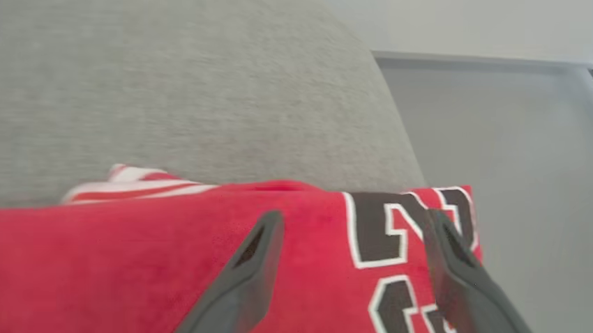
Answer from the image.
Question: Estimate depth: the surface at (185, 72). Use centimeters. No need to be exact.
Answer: 23 cm

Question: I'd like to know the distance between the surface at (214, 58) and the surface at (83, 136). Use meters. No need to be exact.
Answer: 0.09 m

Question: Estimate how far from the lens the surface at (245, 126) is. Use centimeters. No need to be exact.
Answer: 21 cm

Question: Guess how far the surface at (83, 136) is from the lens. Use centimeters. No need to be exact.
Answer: 19 cm

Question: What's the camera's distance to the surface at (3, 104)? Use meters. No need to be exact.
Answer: 0.19 m

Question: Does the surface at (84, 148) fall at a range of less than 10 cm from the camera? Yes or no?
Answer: no

